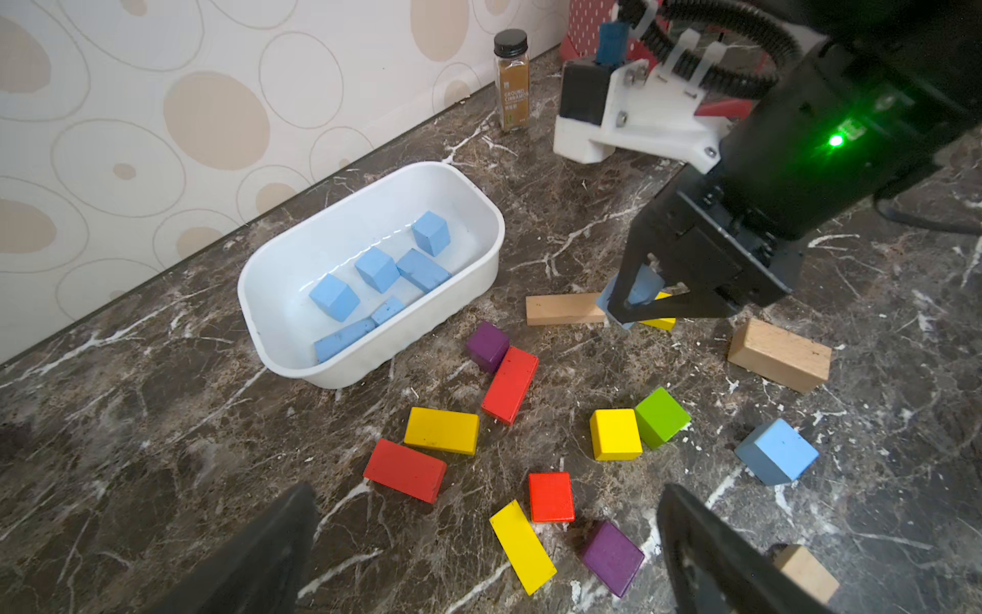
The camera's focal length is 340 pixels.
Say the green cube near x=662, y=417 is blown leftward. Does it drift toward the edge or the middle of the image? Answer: the middle
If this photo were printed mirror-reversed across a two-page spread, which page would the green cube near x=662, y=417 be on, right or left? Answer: left
